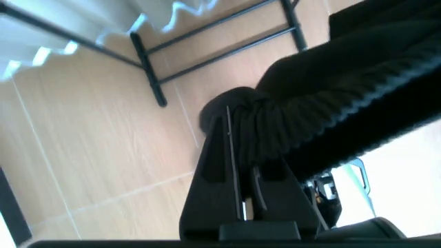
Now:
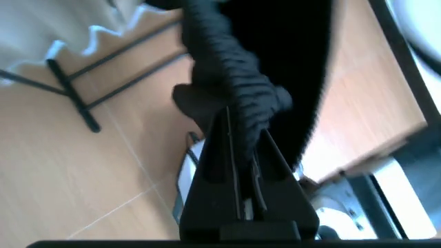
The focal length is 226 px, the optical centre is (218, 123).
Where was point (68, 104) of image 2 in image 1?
[143, 77]
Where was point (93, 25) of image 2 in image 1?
[176, 2]
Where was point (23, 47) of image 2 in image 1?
[114, 20]
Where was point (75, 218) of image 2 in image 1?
[135, 180]
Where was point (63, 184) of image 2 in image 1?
[129, 148]
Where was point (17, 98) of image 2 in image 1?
[103, 65]
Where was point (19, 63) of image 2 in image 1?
[109, 33]
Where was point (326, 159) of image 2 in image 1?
[397, 182]
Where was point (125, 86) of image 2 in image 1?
[195, 66]
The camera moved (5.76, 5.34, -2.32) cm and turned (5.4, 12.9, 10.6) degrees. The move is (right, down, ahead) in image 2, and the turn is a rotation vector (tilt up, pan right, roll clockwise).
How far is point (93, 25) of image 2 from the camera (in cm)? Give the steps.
Match in image 1: (176, 2)
Lens distortion: small
With the camera's turn undone = (176, 2) rotated by (-5.4, -12.9, -10.6) degrees = (102, 34)
Disparity in x = 102 - 93 = 9 px, too small to triangulate
Depth by eye ~ 107.5 cm
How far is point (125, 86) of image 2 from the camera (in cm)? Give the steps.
Match in image 1: (195, 66)
Lens distortion: small
With the camera's turn undone = (195, 66) rotated by (-5.4, -12.9, -10.6) degrees = (134, 96)
Disparity in y = 96 - 86 = 10 px
Pixels from centre = 96 - 123 = -27 px
Depth = (focal length * move down - pixels from centre * move ahead) / disparity = (226 * 5.34 - (-27) * (-2.32)) / 10 = (1206.84 - 62.64) / 10 = 1144.2 / 10 = 114.4 cm
